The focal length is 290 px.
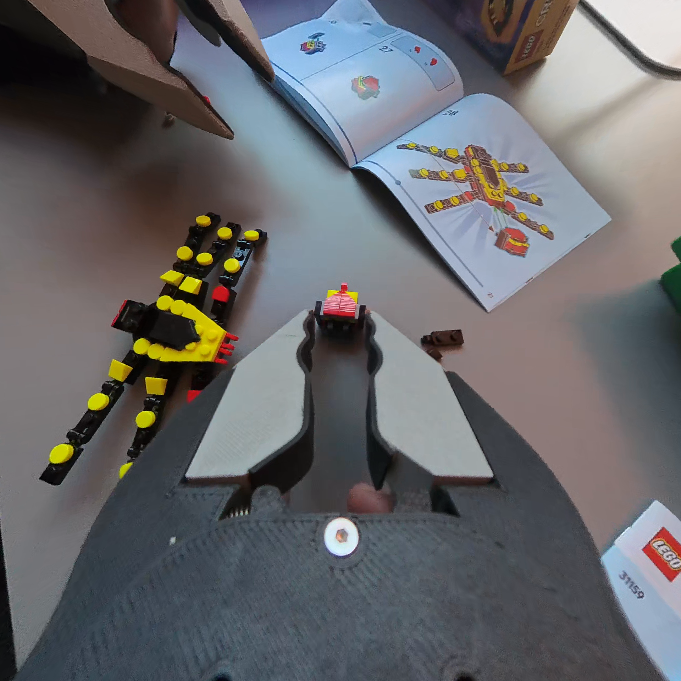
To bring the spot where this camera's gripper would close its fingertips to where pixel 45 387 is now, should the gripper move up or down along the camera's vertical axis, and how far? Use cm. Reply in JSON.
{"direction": "down", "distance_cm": 4.0}

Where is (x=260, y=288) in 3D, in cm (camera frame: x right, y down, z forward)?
(-4.7, -3.1, 16.9)

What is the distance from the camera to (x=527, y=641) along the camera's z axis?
0.129ft

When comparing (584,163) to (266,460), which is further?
(584,163)

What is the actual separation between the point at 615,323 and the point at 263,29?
336 mm

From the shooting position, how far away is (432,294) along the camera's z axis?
16.5cm

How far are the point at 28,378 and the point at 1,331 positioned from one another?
3.7 centimetres

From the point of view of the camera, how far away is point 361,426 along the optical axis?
14.5 cm

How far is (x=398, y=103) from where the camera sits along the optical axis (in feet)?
0.63

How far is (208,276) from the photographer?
0.17 m

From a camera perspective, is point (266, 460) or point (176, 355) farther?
point (176, 355)

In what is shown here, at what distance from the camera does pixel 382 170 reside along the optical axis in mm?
174

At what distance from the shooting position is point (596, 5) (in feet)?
0.74

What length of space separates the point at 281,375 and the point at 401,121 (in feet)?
0.66

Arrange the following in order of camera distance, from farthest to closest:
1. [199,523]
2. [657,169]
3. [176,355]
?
[657,169] → [176,355] → [199,523]

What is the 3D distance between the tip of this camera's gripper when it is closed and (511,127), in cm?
16.6

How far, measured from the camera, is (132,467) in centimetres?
6.5

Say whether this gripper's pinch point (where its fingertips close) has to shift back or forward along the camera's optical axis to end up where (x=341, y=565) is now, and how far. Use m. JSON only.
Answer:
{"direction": "back", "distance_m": 0.106}

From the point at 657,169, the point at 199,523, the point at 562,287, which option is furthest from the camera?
the point at 657,169

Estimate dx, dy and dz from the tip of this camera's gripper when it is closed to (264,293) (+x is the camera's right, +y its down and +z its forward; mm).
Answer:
(-44, -14, 15)

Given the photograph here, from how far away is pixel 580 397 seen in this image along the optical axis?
146mm

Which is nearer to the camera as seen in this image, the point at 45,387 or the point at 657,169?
the point at 45,387

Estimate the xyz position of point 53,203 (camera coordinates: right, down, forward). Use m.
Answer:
(-0.192, -0.092, 0.191)

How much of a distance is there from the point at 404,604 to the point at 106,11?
23.1 centimetres

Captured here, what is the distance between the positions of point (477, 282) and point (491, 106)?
4.87 inches

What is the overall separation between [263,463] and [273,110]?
0.806 feet

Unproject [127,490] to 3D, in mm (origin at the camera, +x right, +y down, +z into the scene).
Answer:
(-45, 32, 60)
